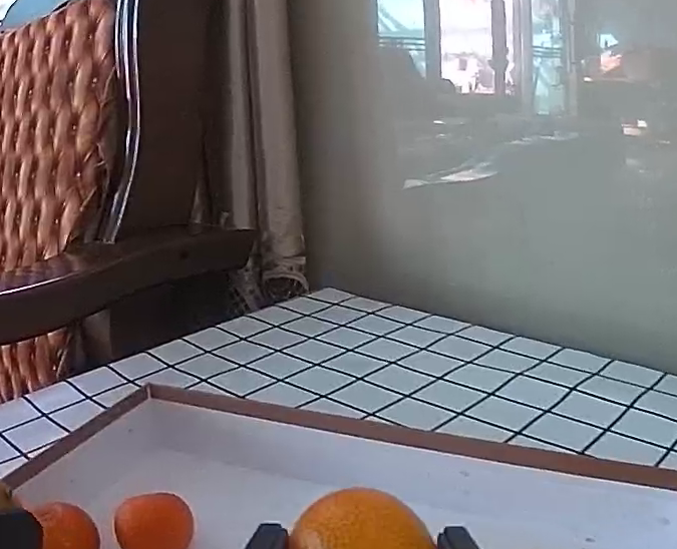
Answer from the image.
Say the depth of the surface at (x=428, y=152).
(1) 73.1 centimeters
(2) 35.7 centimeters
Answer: 1
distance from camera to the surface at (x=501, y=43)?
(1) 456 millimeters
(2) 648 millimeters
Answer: 2
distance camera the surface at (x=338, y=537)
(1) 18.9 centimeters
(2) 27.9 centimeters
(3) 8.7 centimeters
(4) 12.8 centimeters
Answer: 4
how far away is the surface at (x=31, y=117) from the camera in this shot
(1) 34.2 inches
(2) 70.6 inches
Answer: 1
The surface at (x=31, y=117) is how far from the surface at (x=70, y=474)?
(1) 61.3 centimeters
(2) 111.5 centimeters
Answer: 1
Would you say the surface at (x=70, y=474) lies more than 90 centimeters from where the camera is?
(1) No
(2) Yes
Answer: 1
